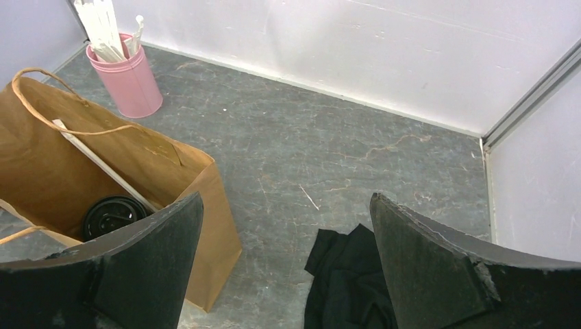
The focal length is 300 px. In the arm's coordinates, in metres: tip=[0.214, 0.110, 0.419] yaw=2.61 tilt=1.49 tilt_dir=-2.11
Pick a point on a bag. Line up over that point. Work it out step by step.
Bag: at (53, 181)
Spot straight below the gripper: (274, 316)
Gap right in the picture ≈ -0.305 m
Gap up in the picture ≈ 0.135 m
Picture right, in the arm's axes = (cos(yaw), sin(yaw)) = (cos(2.61), sin(2.61)) = (-0.862, 0.507)
Picture up, in the arm's axes = (-sin(yaw), cos(yaw)) = (-0.507, -0.862)
Move = gap right · picture right + gap up · picture up = -0.305 · (-0.862, 0.507) + 0.135 · (-0.507, -0.862) = (0.194, -0.271) m
Goal = tip + move = (0.214, 0.110) + (0.194, -0.271) = (0.408, -0.161) m
Distance to move = √(0.194² + (-0.271)²) = 0.333 m
Lined up before the move (within 0.02 m)? 0.333 ≥ 0.02, so no
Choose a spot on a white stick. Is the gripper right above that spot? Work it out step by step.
White stick: at (120, 178)
Spot straight below the gripper: (274, 316)
Gap right in the picture ≈ -0.241 m
Gap up in the picture ≈ 0.165 m
Picture right, in the arm's axes = (cos(yaw), sin(yaw)) = (cos(2.61), sin(2.61)) = (-0.862, 0.507)
Picture up, in the arm's axes = (-sin(yaw), cos(yaw)) = (-0.507, -0.862)
Move = gap right · picture right + gap up · picture up = -0.241 · (-0.862, 0.507) + 0.165 · (-0.507, -0.862) = (0.124, -0.264) m
Goal = tip + move = (0.214, 0.110) + (0.124, -0.264) = (0.338, -0.154) m
Distance to move = √(0.124² + (-0.264)²) = 0.292 m
Lined up (within 0.02 m)? 0.292 ≥ 0.02, so no
